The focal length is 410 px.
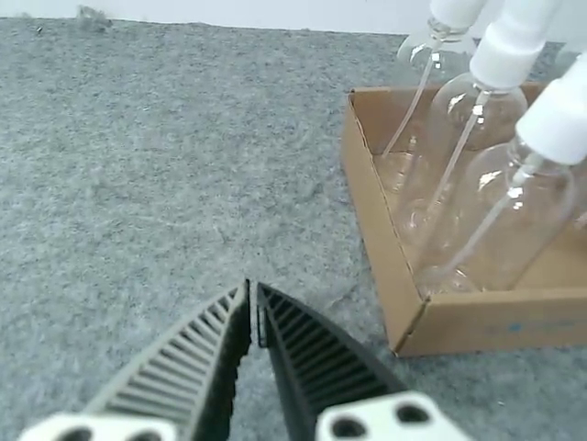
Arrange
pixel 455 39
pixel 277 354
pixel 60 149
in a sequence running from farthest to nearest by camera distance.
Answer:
pixel 60 149 > pixel 455 39 > pixel 277 354

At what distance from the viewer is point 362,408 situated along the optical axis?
73 millimetres

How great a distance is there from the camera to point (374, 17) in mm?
475

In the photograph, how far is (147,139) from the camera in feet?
1.108

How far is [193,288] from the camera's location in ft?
0.847

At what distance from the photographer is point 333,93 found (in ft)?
1.269

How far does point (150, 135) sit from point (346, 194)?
0.167 metres

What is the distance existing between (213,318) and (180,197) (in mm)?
207

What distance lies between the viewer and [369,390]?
8.2 cm

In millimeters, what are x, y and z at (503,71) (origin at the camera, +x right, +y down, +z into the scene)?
(87, -63, 172)

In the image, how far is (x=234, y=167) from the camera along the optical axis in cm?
32.5

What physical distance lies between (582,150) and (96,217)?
27.8 centimetres

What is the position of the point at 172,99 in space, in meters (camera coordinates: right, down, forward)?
(-0.106, -0.111, 0.372)

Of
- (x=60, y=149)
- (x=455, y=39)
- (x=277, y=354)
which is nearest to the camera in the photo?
(x=277, y=354)

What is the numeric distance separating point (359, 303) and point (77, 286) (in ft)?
0.576

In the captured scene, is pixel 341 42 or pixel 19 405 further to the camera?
pixel 341 42

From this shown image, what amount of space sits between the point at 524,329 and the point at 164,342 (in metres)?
0.196

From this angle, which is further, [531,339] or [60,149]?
[60,149]

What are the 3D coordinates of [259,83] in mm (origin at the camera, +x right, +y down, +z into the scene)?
(-31, -133, 394)

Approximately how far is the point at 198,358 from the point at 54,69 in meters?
0.402

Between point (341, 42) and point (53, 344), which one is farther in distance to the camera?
point (341, 42)

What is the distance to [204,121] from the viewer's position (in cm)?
35.6

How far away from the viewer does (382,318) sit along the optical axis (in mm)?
253
